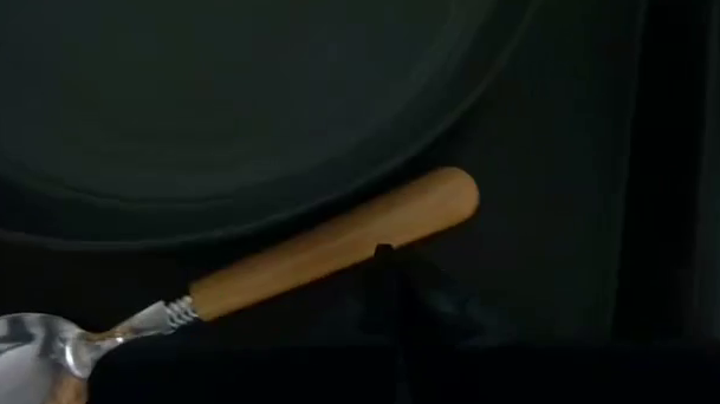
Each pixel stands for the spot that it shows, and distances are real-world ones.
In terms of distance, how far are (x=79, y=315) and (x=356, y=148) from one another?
0.109 m

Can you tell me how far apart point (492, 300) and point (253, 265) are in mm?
78

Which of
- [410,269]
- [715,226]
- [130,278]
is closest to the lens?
[410,269]

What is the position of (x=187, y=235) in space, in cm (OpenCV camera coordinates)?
(-5.6, 1.1, 12.5)

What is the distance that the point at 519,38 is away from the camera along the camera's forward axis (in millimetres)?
139

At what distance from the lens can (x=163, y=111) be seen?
0.140 metres

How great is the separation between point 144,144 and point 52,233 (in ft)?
0.133

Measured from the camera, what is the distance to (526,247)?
12.6cm

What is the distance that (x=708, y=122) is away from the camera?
0.119 metres

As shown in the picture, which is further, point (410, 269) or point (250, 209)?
point (250, 209)

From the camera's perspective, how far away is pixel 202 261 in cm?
13.2

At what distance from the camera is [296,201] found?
12.7cm

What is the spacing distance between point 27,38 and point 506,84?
7.12 inches

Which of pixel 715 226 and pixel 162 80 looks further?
pixel 162 80

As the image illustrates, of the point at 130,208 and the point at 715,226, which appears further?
the point at 130,208

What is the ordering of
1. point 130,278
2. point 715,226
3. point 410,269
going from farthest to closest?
1. point 130,278
2. point 715,226
3. point 410,269

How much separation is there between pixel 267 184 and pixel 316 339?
3.33 inches

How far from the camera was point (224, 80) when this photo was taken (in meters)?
0.142

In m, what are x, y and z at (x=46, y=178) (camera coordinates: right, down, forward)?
(-0.111, -0.008, 0.137)

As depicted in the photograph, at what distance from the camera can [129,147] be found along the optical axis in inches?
5.45

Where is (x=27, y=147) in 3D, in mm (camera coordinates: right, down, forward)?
(-119, -20, 139)

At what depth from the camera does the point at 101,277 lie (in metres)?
0.132
